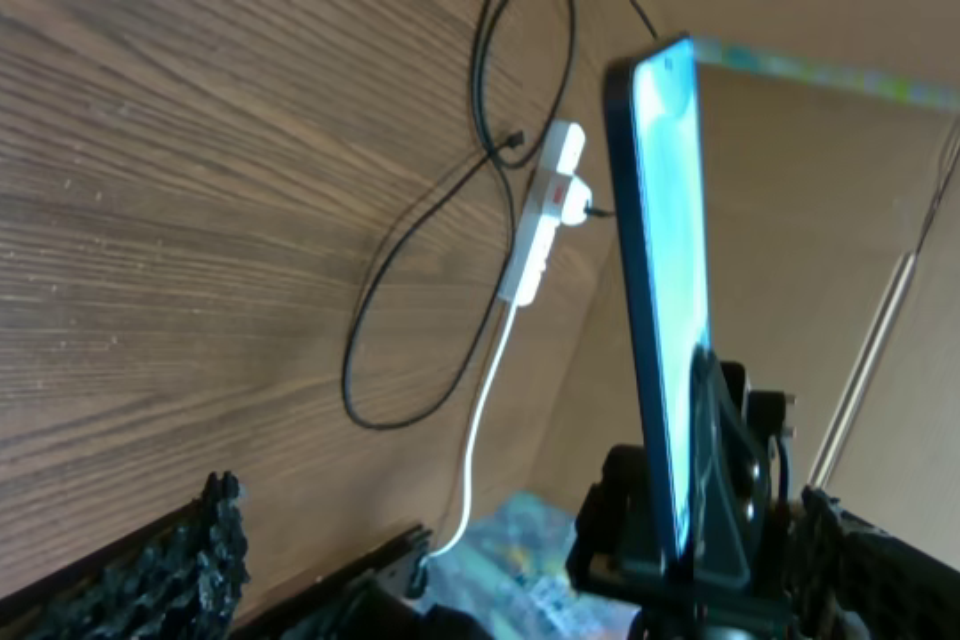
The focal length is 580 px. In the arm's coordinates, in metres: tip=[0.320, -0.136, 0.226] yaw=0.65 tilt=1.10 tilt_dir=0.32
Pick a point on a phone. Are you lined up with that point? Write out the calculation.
Phone: pixel (651, 100)
Spot straight below the gripper: left of the image
Offset right in the image ≈ 0.094 m
Offset up in the image ≈ 0.034 m
Image right, in the arm's axes = (cos(yaw), sin(yaw)) = (cos(0.65), sin(0.65)) = (0.796, 0.605)
Image up, in the arm's axes = (-sin(yaw), cos(yaw)) = (-0.605, 0.796)
Move = offset right × image right + offset up × image up = 0.094 × (0.796, 0.605) + 0.034 × (-0.605, 0.796) = (0.054, 0.084) m
Target = tip + move = (0.320, -0.136) + (0.054, 0.084) = (0.374, -0.052) m
Distance to move = √(0.054² + 0.084²) = 0.100 m
Lined up (within 0.02 m)? 0.100 ≥ 0.02, so no
